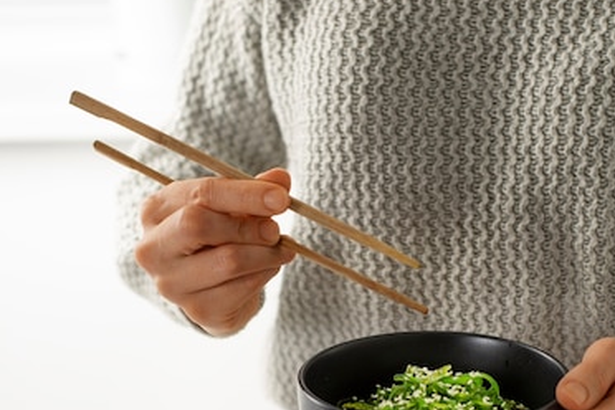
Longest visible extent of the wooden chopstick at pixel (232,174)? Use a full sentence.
Tip to tip, the wooden chopstick at pixel (232,174) measures about 23 cm.
